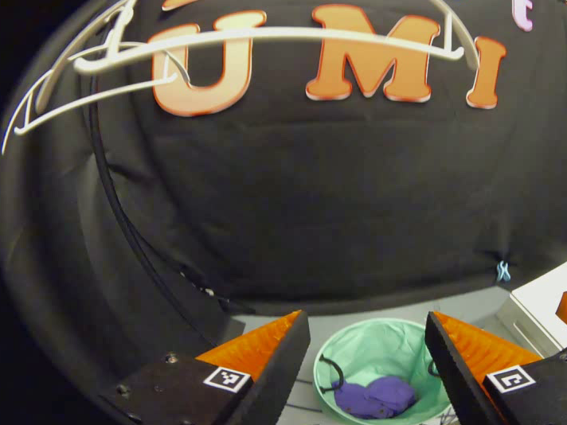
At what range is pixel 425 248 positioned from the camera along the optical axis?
481 mm

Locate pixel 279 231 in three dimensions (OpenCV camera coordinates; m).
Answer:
(-0.009, 0.040, 0.463)

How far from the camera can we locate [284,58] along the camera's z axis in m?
0.303

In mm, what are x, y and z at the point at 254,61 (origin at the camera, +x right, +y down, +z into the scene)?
(-62, -238, 305)

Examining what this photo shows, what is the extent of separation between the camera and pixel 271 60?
1.000 ft

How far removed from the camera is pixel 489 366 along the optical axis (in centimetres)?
5.7

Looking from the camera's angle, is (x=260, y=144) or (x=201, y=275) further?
(x=201, y=275)

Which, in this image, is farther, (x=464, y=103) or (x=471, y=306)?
(x=471, y=306)

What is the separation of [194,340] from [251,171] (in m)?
0.401

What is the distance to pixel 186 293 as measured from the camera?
480mm

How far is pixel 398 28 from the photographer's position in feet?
0.816

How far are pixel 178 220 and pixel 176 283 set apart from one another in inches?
5.51

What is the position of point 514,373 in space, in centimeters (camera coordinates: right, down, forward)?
(7.0, 6.7, 4.2)

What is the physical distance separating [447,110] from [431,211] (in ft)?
0.745

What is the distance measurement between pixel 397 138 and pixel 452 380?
0.391 metres

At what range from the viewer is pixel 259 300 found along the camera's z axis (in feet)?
1.831

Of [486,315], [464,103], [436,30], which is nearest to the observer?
[436,30]

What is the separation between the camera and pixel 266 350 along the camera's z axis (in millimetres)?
105

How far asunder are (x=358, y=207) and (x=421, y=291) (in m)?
0.331

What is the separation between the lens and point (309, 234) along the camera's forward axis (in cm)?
46.3

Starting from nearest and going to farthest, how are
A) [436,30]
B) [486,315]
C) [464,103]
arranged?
[436,30] → [464,103] → [486,315]

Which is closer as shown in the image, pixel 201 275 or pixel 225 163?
pixel 225 163

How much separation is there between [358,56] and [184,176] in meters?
0.346
